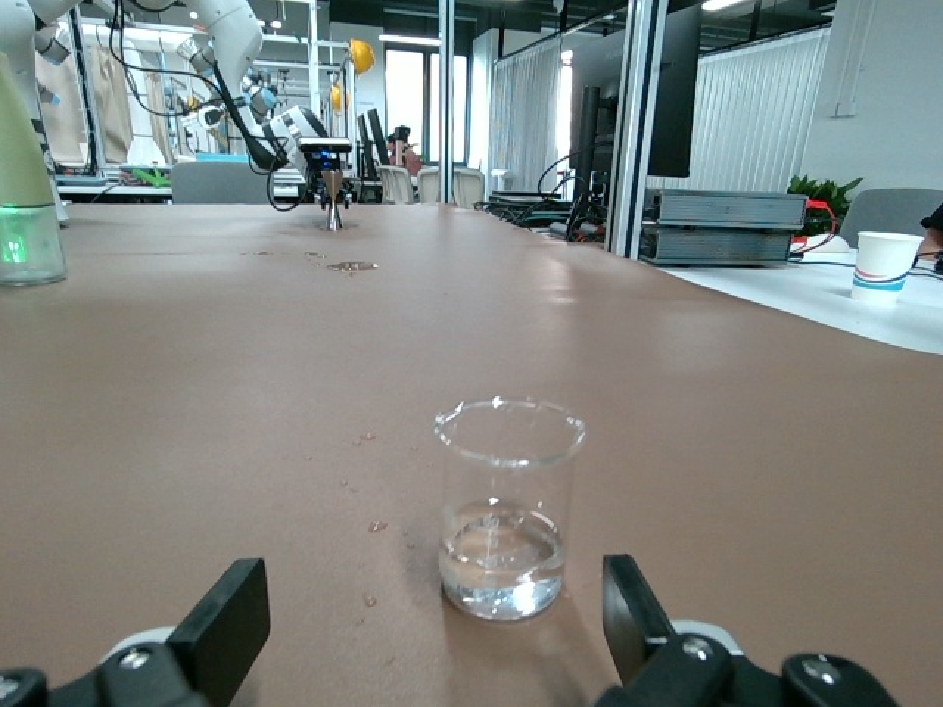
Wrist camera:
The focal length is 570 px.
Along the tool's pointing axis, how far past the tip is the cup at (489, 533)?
Approximately 2.8 cm
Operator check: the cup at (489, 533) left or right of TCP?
Right
